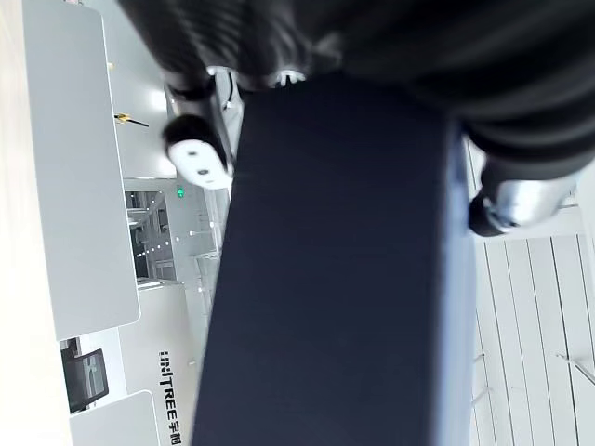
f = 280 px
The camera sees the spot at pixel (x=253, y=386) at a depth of 6 centimeters.
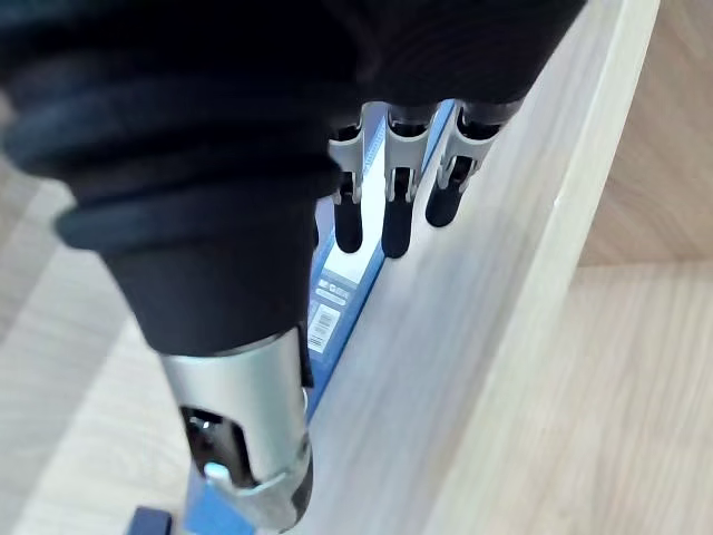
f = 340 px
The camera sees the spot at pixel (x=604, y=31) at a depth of 14 centimeters.
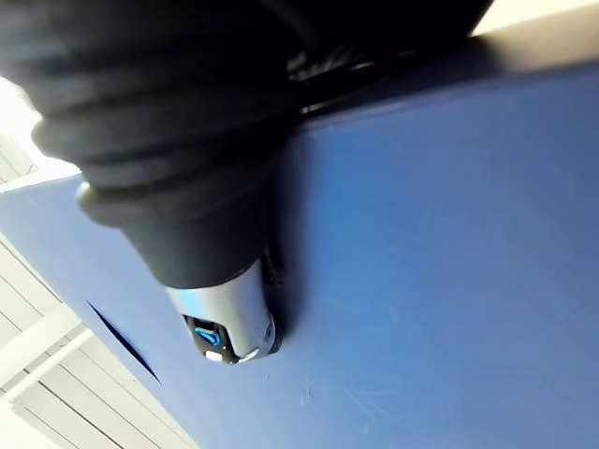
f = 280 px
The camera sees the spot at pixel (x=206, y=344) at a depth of 9 centimeters.
